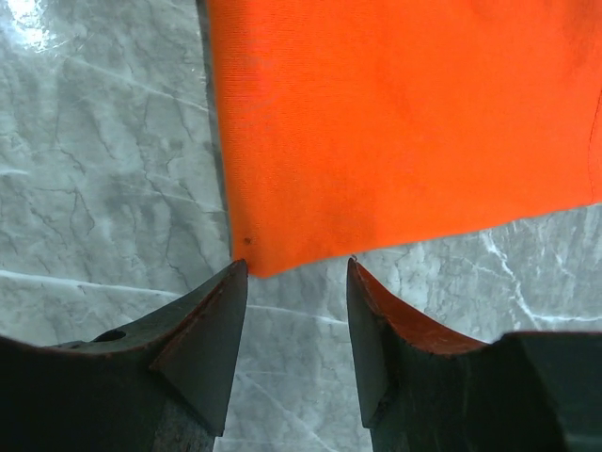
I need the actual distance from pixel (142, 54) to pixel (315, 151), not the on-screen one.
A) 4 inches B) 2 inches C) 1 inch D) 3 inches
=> D
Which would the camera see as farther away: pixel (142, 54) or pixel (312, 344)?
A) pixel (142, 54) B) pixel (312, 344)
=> B
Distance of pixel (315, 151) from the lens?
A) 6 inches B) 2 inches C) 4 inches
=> A
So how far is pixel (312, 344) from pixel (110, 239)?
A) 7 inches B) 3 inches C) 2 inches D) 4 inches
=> D
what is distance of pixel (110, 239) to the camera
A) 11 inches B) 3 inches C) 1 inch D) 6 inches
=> D
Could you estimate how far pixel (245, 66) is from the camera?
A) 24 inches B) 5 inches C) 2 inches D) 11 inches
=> B
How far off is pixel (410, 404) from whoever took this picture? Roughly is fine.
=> 2 inches
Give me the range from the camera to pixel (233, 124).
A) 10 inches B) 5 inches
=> B
